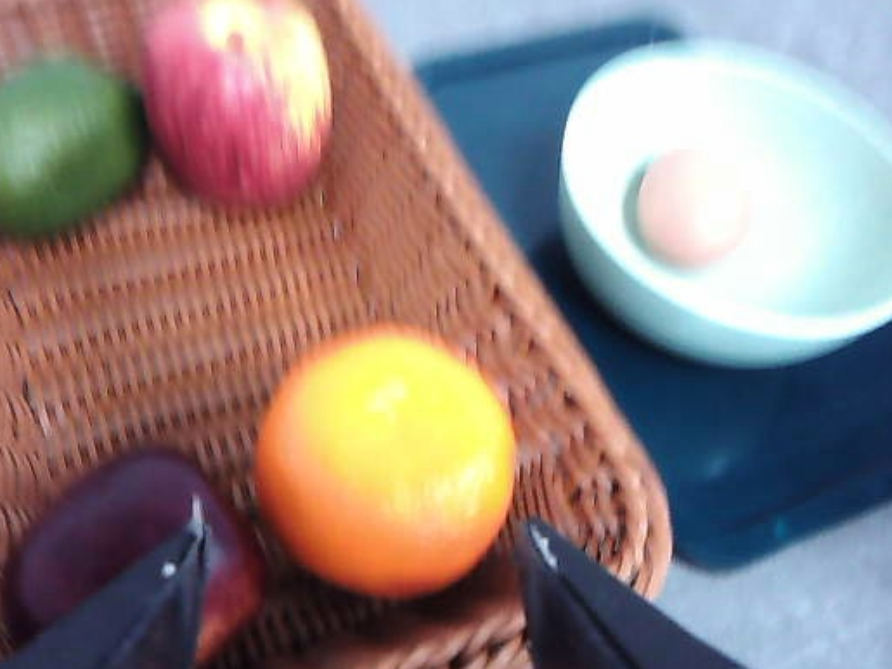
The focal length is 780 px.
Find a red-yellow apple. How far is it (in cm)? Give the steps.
Position in the image: (238, 97)
Endpoints: (146, 96), (329, 96)
Span in the image = 329 - 146 = 183 px
Physical span: about 6.7 cm
Distance = focal length * physical span / span in the image = 780 * 6.7 / 183 = 28.6 cm
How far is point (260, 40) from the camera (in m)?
0.282
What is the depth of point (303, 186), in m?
0.312
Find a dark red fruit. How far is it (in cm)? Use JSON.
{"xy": [111, 517], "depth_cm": 19.4}
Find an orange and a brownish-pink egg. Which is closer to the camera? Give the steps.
Orange: at (385, 451), depth: about 21.0 cm
Brownish-pink egg: at (691, 200), depth: about 33.6 cm
Depths: 21.0 < 33.6
Closer to the camera: orange
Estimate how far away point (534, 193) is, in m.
0.365
